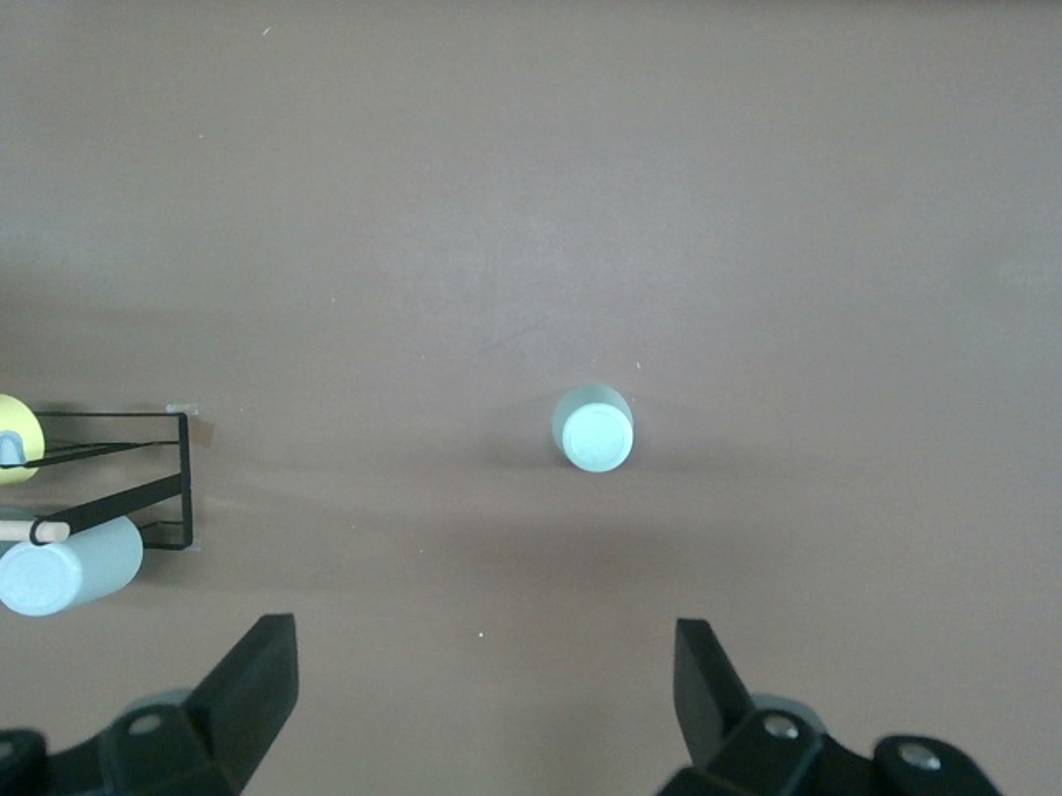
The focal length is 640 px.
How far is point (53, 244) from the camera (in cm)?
59.8
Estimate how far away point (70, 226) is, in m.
0.596
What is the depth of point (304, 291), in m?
0.593
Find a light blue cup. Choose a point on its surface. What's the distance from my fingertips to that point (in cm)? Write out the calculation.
Where the fingertips would meet: pixel (492, 634), depth ~ 16.4 cm
Light blue cup: pixel (50, 579), depth ~ 45.9 cm
Ahead = object depth - fingertip depth = 45.9 - 16.4 = 29.5 cm
Right of the fingertips ~ -33.9 cm
Down from the fingertips ~ 6.9 cm
Distance = sqrt(ahead**2 + right**2 + down**2) = sqrt(29.5**2 + (-33.9)**2 + 6.9**2) = 45.5 cm
